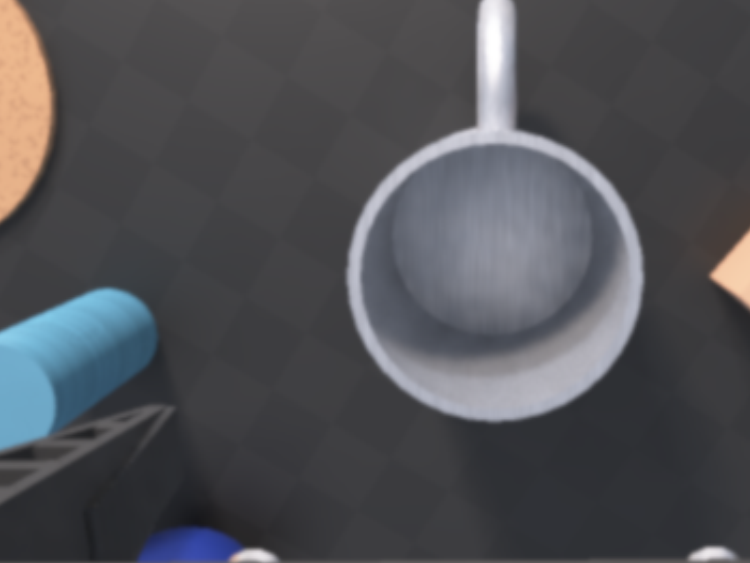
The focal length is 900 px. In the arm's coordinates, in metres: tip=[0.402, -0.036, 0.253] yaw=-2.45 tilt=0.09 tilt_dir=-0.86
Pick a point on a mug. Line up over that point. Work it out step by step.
Mug: at (496, 260)
Going straight down, the gripper lands at: (483, 245)
Gap right in the image ≈ 0.004 m
Gap up in the image ≈ -0.005 m
Image right, in the arm's axes = (cos(yaw), sin(yaw)) = (cos(-2.45), sin(-2.45)) = (-0.770, -0.638)
Image up, in the arm's axes = (-sin(yaw), cos(yaw)) = (0.638, -0.770)
Move = gap right · image right + gap up · image up = 0.004 · (-0.770, -0.638) + (-0.005) · (0.638, -0.770) = (-0.006, 0.001) m
Target = tip + move = (0.402, -0.036) + (-0.006, 0.001) = (0.396, -0.035) m
Distance to move = √((-0.006)² + 0.001²) = 0.006 m
Lined up before moving (within 0.02 m)? 0.006 < 0.02, so yes
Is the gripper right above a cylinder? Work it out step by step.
Cylinder: at (43, 371)
Going straight down, the gripper lands at: (483, 245)
Gap right in the image ≈ -0.116 m
Gap up in the image ≈ -0.023 m
Image right, in the arm's axes = (cos(yaw), sin(yaw)) = (cos(-2.45), sin(-2.45)) = (-0.770, -0.638)
Image up, in the arm's axes = (-sin(yaw), cos(yaw)) = (0.638, -0.770)
Move = gap right · image right + gap up · image up = -0.116 · (-0.770, -0.638) + (-0.023) · (0.638, -0.770) = (0.075, 0.092) m
Target = tip + move = (0.402, -0.036) + (0.075, 0.092) = (0.477, 0.056) m
Distance to move = √(0.075² + 0.092²) = 0.119 m
Lined up (within 0.02 m)? 0.119 ≥ 0.02, so no
